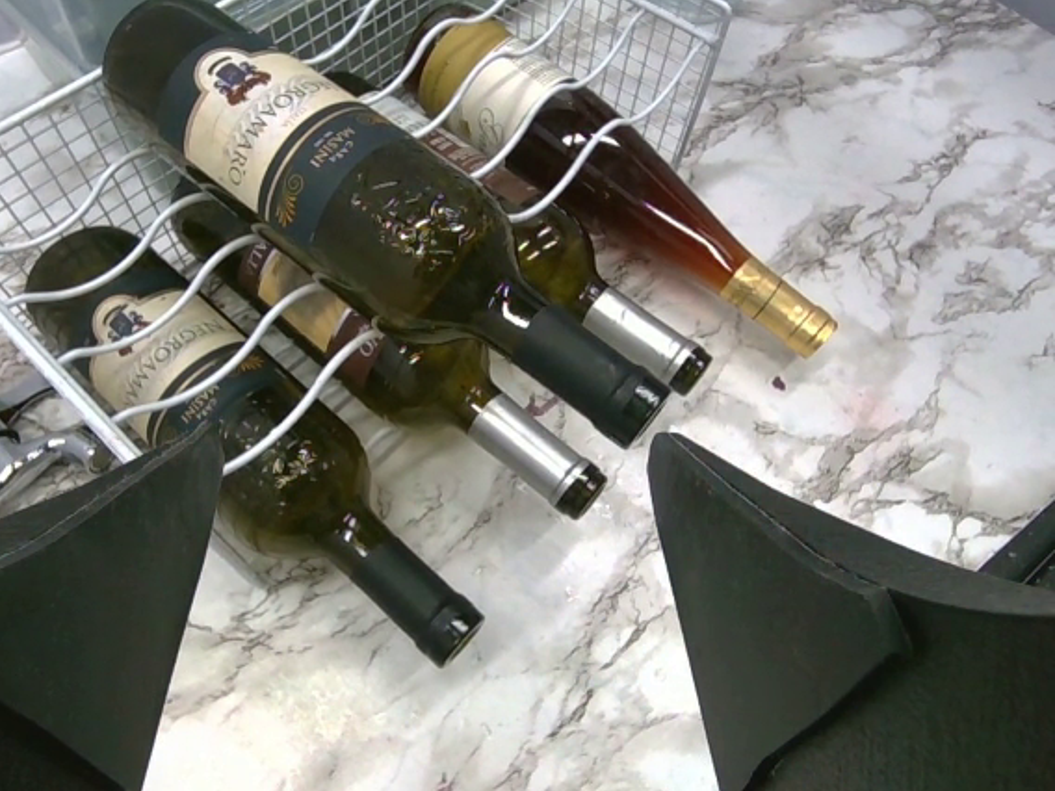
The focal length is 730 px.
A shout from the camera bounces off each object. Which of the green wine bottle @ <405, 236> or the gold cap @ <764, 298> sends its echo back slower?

The gold cap

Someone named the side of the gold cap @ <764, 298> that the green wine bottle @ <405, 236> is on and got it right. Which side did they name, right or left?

Left

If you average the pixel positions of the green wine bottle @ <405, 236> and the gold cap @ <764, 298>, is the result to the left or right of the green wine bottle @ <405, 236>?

Right

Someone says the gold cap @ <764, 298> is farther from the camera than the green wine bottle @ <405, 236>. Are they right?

Yes

